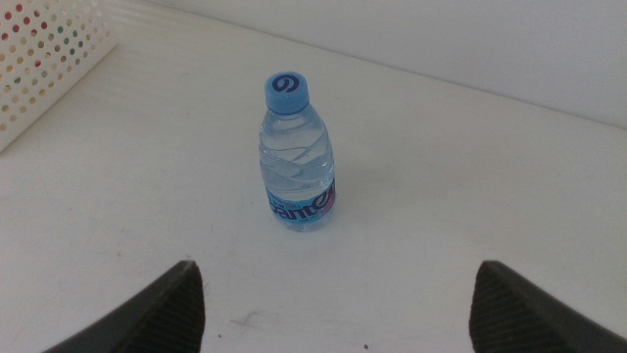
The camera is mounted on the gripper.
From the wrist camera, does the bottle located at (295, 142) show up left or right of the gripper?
left
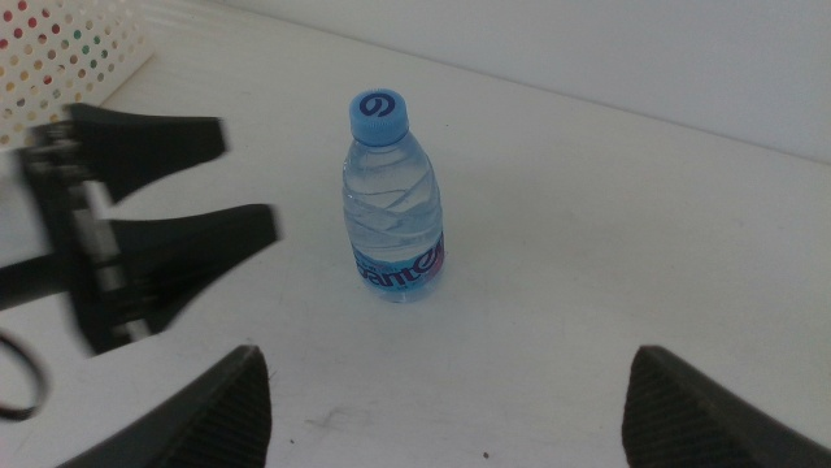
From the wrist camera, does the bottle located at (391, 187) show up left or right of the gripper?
left
